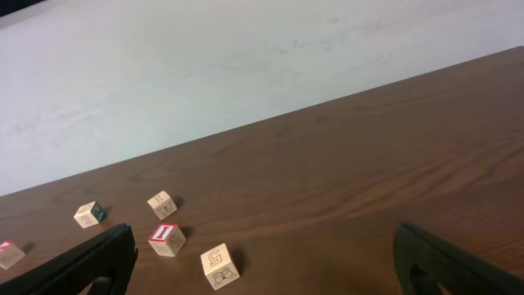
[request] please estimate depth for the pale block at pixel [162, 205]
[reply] It's about 16.1 inches away.
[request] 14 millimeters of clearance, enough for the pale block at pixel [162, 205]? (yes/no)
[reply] no
